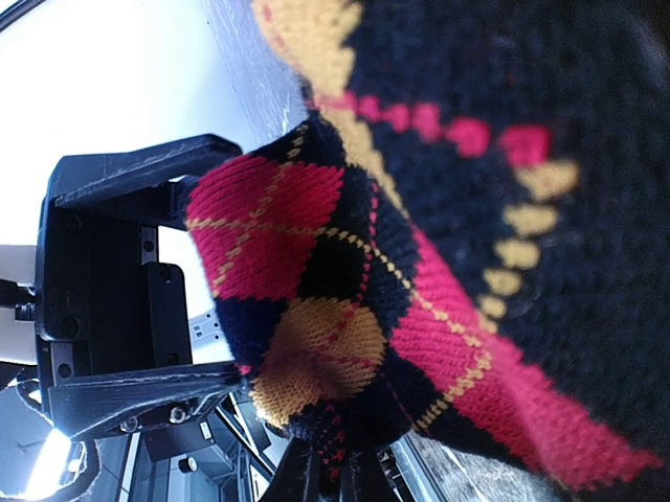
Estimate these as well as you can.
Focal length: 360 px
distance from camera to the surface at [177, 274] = 15.5cm
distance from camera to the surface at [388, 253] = 6.6cm
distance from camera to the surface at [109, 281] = 12.9cm
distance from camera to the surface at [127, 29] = 55.3cm
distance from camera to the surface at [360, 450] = 7.4cm
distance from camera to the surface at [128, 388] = 8.5cm
